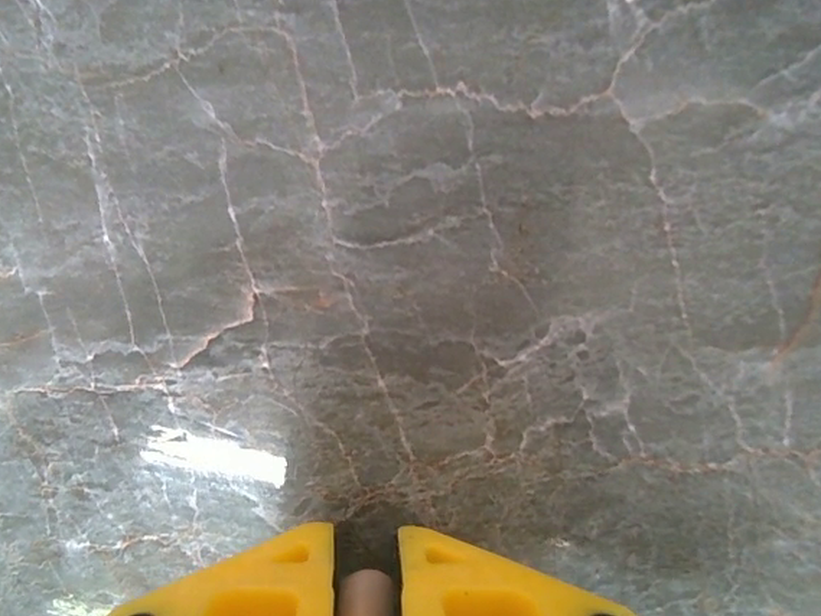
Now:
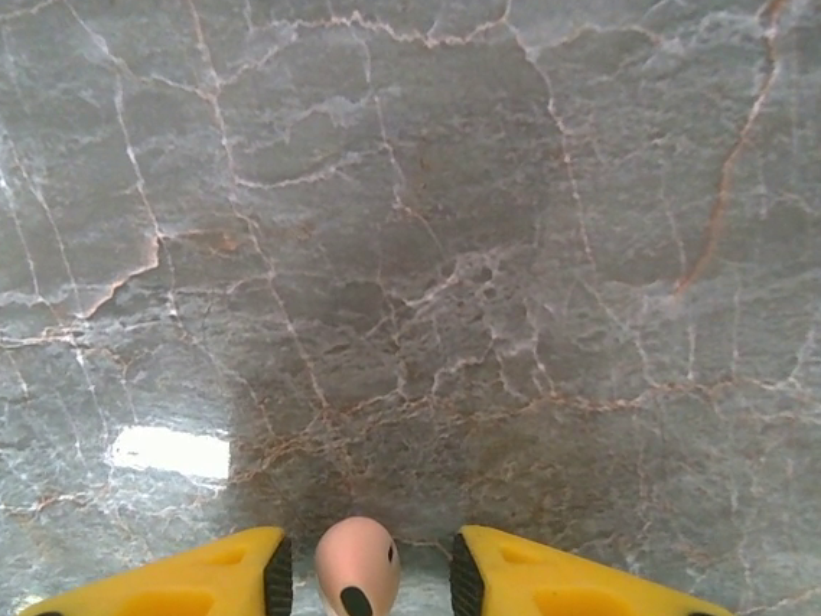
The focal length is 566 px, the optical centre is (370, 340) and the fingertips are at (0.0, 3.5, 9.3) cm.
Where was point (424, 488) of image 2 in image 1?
[508, 542]
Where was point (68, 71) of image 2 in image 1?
[175, 134]
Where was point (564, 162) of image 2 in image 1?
[664, 230]
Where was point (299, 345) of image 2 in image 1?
[389, 400]
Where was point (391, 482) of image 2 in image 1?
[475, 535]
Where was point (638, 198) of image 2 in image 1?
[738, 267]
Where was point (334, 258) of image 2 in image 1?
[427, 318]
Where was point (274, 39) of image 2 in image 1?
[379, 107]
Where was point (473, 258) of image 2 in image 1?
[568, 321]
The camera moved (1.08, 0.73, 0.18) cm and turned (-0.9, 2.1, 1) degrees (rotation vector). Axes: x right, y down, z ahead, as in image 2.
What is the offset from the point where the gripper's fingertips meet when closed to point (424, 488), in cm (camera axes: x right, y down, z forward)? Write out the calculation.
In image 1: (508, 542)
Lens distortion: small
With the camera's turn undone = (508, 542) rotated by (0.9, -2.1, -1) degrees = (489, 528)
Disparity in x = 489 − 424 = 65 px
Pixels from centre = 489 − 370 = 119 px
Depth = (focal length × move right − pixels from centre × move ahead) ÷ disparity = (566 × 1.08 − 119 × 0.18) ÷ 65 = (611.28 − 21.42) ÷ 65 = 589.86 ÷ 65 = 9.1 cm
Right of the camera = (x − centre x) × depth ÷ focal length = (424 − 370) × 9.1 ÷ 566 = 0.9 cm
Down from the camera = (y − centre y) × depth ÷ focal length = (488 − 340) × 9.1 ÷ 566 = 2.4 cm
Offset = (right, down, depth) − fingertips = (0.9, 2.4, 9.1) − (0.0, 3.5, 9.3) = (0.9, -1.1, -0.2) cm
Between the fingers? maybe
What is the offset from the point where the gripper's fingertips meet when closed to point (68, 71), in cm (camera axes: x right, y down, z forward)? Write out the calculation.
In image 1: (175, 134)
Lens distortion: small
With the camera's turn undone = (175, 134) rotated by (0.9, -2.1, -1) degrees = (147, 125)
Disparity in x = 147 − 68 = 79 px
Pixels from centre = 147 − 370 = -223 px
Depth = (focal length × move right − pixels from centre × move ahead) ÷ disparity = (566 × 1.08 − (-223) × 0.18) ÷ 79 = (611.28 − (-40.14)) ÷ 79 = 651.42 ÷ 79 = 8.2 cm
Right of the camera = (x − centre x) × depth ÷ focal length = (68 − 370) × 8.2 ÷ 566 = -4.4 cm
Down from the camera = (y − centre y) × depth ÷ focal length = (71 − 340) × 8.2 ÷ 566 = -3.9 cm
Offset = (right, down, depth) − fingertips = (-4.4, -3.9, 8.2) − (0.0, 3.5, 9.3) = (-4.4, -7.4, -1.1) cm
Between the fingers? no
